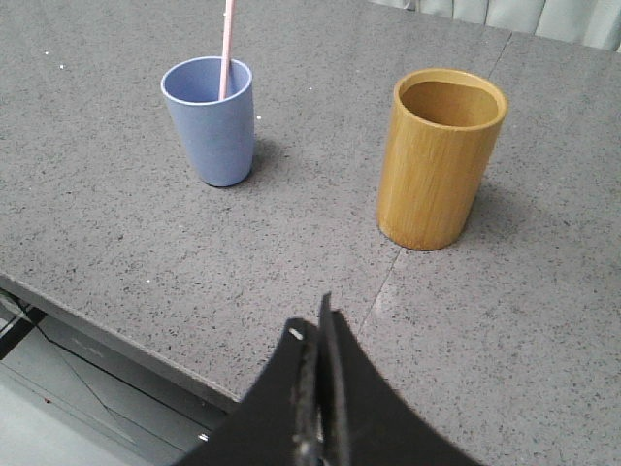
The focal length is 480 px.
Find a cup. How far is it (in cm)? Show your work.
Location: (211, 120)
Edges: (205, 57), (211, 184)
Span in the image = √((211 - 205)² + (184 - 57)²) = 127 px
Physical span ≈ 11.8 cm
Distance = focal length · physical span / span in the image = 480 · 11.8 / 127 = 44.6 cm
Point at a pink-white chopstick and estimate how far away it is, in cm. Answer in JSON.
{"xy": [228, 45], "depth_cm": 43.3}
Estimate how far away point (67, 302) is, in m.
0.389
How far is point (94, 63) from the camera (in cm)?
64.6
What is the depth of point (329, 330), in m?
0.103
